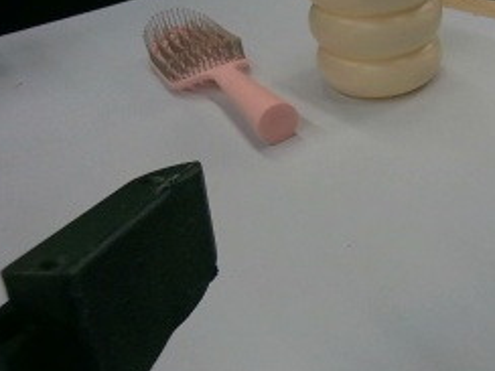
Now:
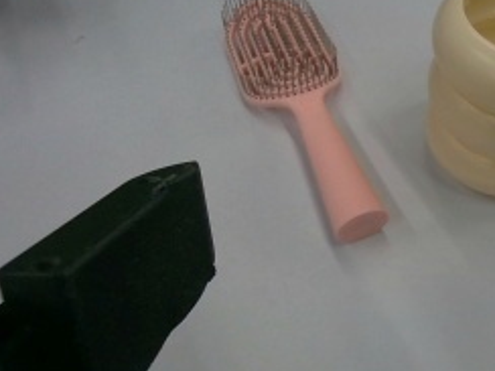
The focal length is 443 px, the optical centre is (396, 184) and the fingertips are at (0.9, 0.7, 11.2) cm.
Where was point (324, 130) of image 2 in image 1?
[238, 79]
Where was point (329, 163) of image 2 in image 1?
[244, 90]
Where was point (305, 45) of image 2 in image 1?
[213, 39]
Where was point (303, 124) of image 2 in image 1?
[221, 82]
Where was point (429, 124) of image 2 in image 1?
[321, 64]
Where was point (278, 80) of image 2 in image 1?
[197, 62]
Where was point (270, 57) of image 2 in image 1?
[188, 53]
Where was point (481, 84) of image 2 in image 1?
out of view
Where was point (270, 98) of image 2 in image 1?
[192, 75]
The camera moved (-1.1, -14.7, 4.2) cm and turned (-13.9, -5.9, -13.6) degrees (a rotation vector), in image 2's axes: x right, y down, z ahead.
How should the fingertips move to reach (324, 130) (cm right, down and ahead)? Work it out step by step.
Match in image 1: (238, 79)
Lens distortion: small
Corrected for the turn = (238, 79) rotated by (13.9, 5.9, 13.6) degrees = (318, -71)
Shift in y = -71 - 130 = -201 px
Pixels from centre = -71 - 184 = -255 px
Depth = (focal length * move down - pixels from centre * move ahead) / shift = (443 * (-14.7) - (-255) * 4.2) / (-201) = (-6512.1 - (-1071)) / (-201) = -5441.1 / (-201) = 27.1 cm
Right of the camera = (x - centre x) * depth / focal length = (324 - 396) * 27.1 / 443 = -4.4 cm
Down from the camera = (y - centre y) * depth / focal length = (130 - 184) * 27.1 / 443 = -3.3 cm
From the fingertips = (right, down, depth) - fingertips = (-4.4, -3.3, 27.1) - (0.9, 0.7, 11.2) = (-5.3, -4.0, 15.9) cm
Between the fingers? no
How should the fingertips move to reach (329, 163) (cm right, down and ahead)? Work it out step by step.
Match in image 1: (244, 90)
Lens distortion: small
Corrected for the turn = (244, 90) rotated by (13.9, 5.9, 13.6) degrees = (322, -57)
Shift in y = -57 - 163 = -220 px
Pixels from centre = -57 - 184 = -241 px
Depth = (focal length * move down - pixels from centre * move ahead) / shift = (443 * (-14.7) - (-241) * 4.2) / (-220) = (-6512.1 - (-1012.2)) / (-220) = -5499.9 / (-220) = 25.0 cm
Right of the camera = (x - centre x) * depth / focal length = (329 - 396) * 25.0 / 443 = -3.8 cm
Down from the camera = (y - centre y) * depth / focal length = (163 - 184) * 25.0 / 443 = -1.2 cm
From the fingertips = (right, down, depth) - fingertips = (-3.8, -1.2, 25.0) - (0.9, 0.7, 11.2) = (-4.7, -1.9, 13.8) cm
Between the fingers? no
